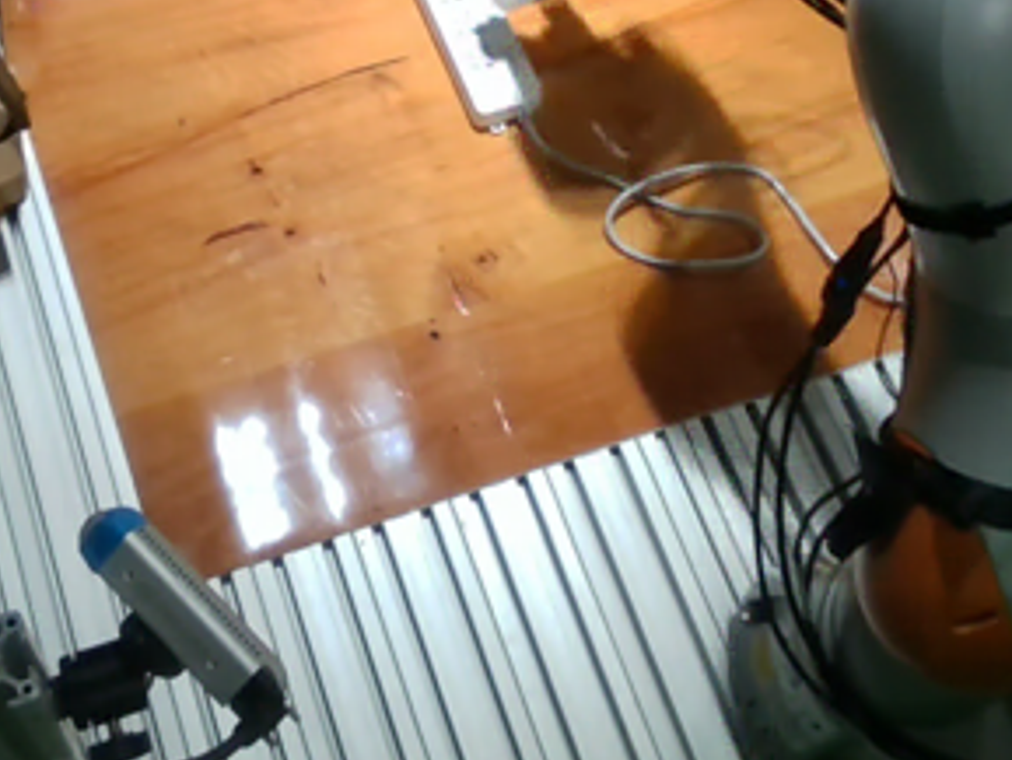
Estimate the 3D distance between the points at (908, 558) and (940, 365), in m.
0.119
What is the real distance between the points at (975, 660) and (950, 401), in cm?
16.0
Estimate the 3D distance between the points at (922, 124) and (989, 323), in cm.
13.6
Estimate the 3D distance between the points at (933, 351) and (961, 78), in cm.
19.7
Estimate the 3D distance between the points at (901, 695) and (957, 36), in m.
0.424
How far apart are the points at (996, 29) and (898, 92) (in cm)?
6.2
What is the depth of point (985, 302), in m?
0.911
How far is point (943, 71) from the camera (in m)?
0.833
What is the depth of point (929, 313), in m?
0.954
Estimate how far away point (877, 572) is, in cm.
97.6
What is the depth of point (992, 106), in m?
0.839
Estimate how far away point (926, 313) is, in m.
0.958
